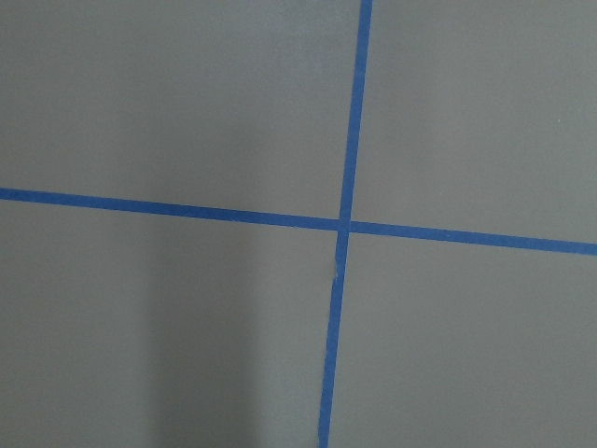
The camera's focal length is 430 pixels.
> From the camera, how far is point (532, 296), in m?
0.371 m
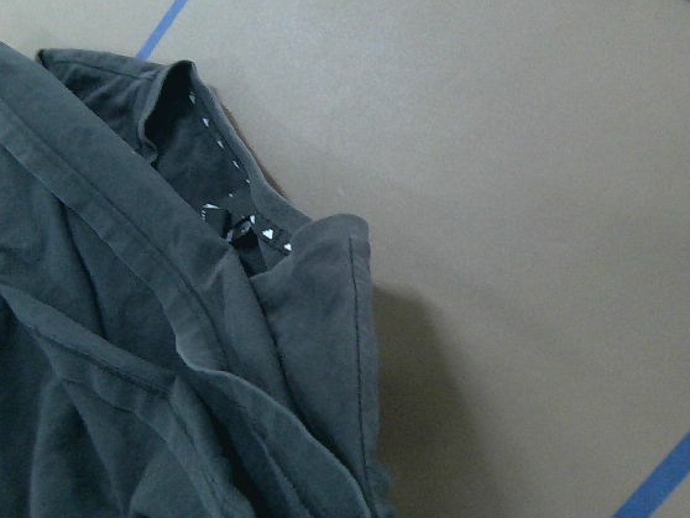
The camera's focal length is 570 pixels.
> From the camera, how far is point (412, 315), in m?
0.299 m
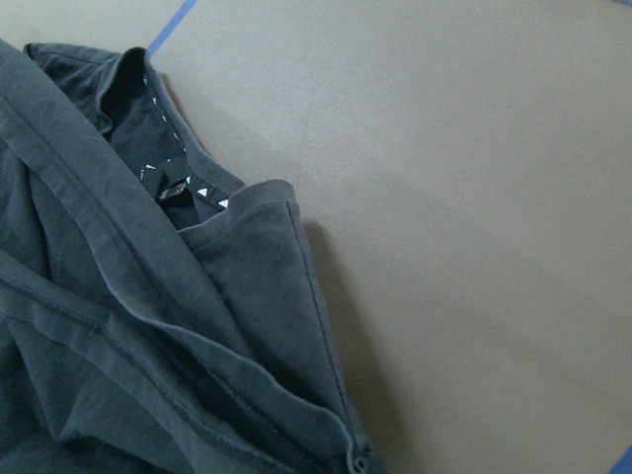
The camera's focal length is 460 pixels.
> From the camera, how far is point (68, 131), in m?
0.316 m
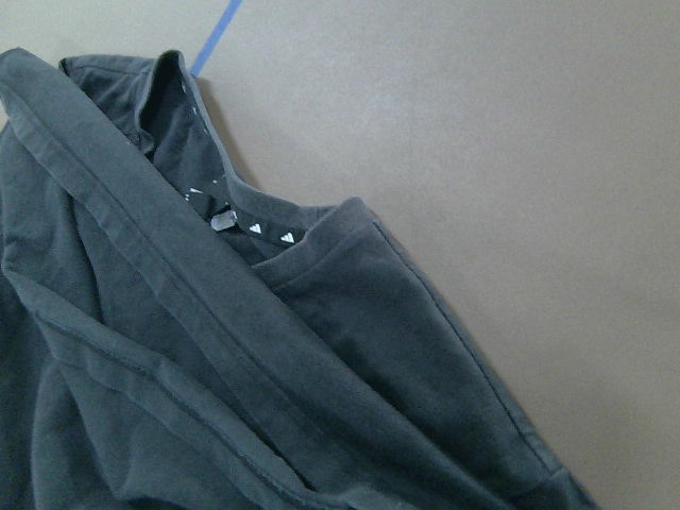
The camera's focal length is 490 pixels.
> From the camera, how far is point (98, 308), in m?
0.321 m
